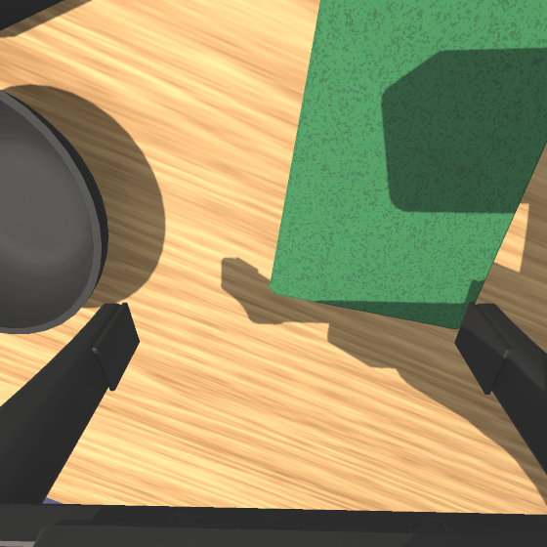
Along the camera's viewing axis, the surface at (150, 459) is 8.2in out.
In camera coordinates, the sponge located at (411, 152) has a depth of 4.1in.
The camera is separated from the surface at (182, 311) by 6.5in.
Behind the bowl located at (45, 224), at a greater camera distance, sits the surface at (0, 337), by 1.3in.
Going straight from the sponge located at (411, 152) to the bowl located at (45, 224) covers 6.1in.
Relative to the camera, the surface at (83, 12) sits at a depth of 4.9in.
